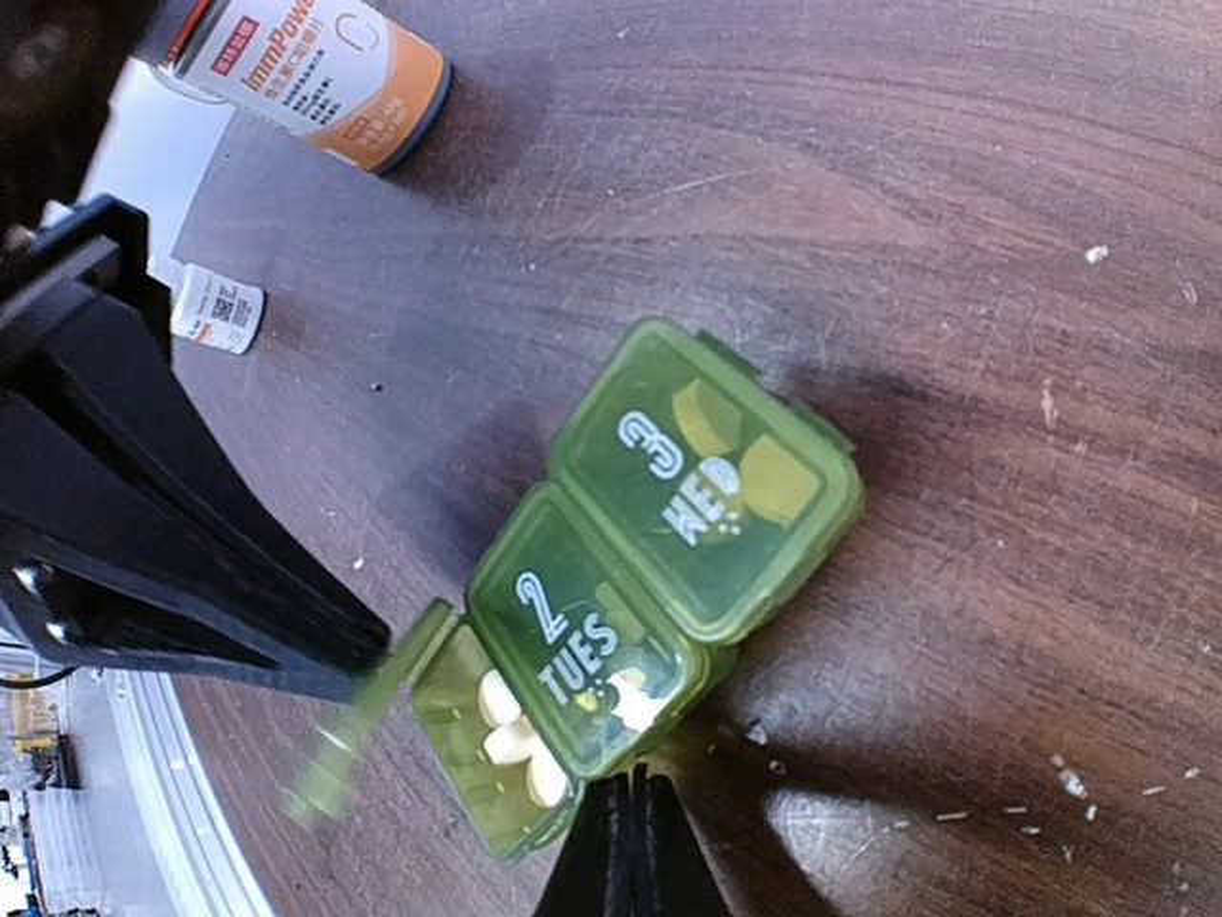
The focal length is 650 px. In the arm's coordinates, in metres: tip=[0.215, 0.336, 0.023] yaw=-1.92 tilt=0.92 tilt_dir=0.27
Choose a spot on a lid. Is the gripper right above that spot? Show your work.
Lid: at (722, 491)
Going straight down, the gripper lands at: (669, 788)
Offset right in the picture ~ 0.027 m
Offset up in the picture ~ 0.044 m
Picture right, in the arm's axes = (cos(yaw), sin(yaw)) = (cos(-1.92), sin(-1.92)) = (-0.342, -0.940)
Picture up, in the arm's axes = (-sin(yaw), cos(yaw)) = (0.940, -0.342)
Move = offset right * picture right + offset up * picture up = 0.027 * (-0.342, -0.940) + 0.044 * (0.940, -0.342) = (0.032, -0.040) m
Goal = tip + move = (0.215, 0.336) + (0.032, -0.040) = (0.247, 0.296) m
Length of the move = sqrt(0.032**2 + (-0.040)**2) = 0.051 m
Lined up (within 0.02 m)? 0.051 >= 0.02, so no
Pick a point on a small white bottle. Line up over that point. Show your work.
Small white bottle: at (218, 310)
Going straight down, the gripper lands at: (669, 788)
Offset right in the picture ~ -0.206 m
Offset up in the picture ~ 0.159 m
Picture right, in the arm's axes = (cos(yaw), sin(yaw)) = (cos(-1.92), sin(-1.92)) = (-0.342, -0.940)
Picture up, in the arm's axes = (-sin(yaw), cos(yaw)) = (0.940, -0.342)
Move = offset right * picture right + offset up * picture up = -0.206 * (-0.342, -0.940) + 0.159 * (0.940, -0.342) = (0.220, 0.139) m
Goal = tip + move = (0.215, 0.336) + (0.220, 0.139) = (0.435, 0.475) m
Length of the move = sqrt(0.220**2 + 0.139**2) = 0.260 m
Lined up already (within 0.02 m)? 0.260 >= 0.02, so no
